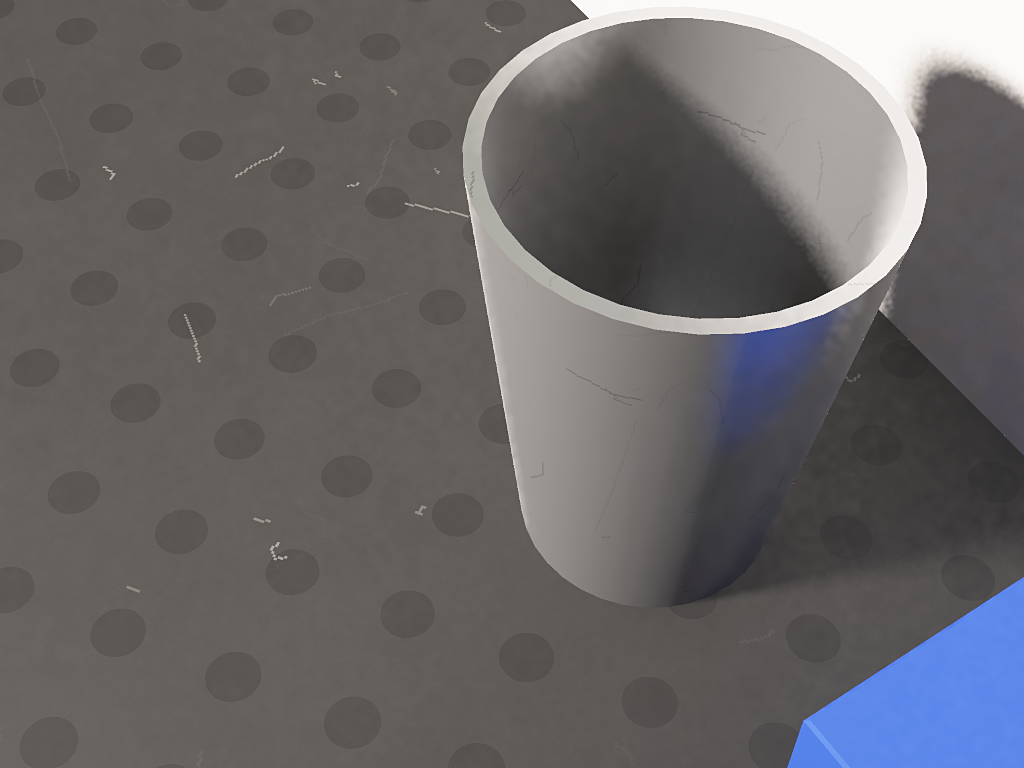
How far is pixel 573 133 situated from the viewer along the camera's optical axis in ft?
0.959

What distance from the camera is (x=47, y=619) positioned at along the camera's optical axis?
319mm

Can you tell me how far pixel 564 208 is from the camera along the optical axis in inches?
11.93

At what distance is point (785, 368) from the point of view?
0.251 metres

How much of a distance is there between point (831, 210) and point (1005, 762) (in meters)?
0.098

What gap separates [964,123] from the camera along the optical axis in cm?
31.7

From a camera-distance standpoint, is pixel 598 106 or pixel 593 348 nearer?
pixel 593 348

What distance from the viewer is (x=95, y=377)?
1.166 ft

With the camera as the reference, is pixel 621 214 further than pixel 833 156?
Yes

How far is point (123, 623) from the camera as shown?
0.318 m

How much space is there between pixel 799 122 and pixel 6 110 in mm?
215

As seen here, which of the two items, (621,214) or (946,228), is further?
(946,228)

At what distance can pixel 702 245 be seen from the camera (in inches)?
12.45

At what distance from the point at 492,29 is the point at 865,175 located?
0.573ft

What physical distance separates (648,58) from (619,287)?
0.176ft

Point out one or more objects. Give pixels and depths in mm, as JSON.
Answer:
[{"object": "cup", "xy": [688, 223], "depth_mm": 314}]

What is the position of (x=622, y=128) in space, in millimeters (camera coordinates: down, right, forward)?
(-46, 20, 297)

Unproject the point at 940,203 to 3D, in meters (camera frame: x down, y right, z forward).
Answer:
(-0.037, 0.088, 0.334)
